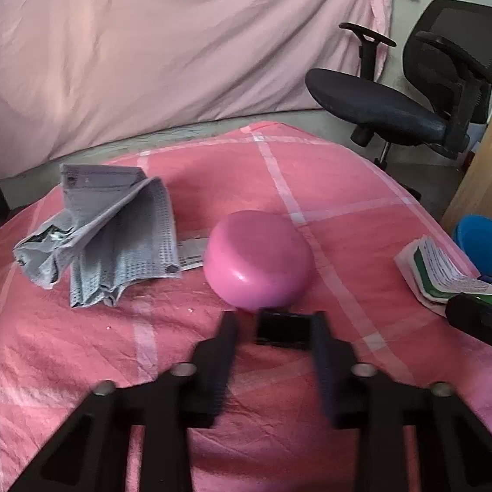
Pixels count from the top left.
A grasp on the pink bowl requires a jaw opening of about 52 mm.
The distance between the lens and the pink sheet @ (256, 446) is 81 mm.
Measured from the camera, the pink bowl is 120 mm away.
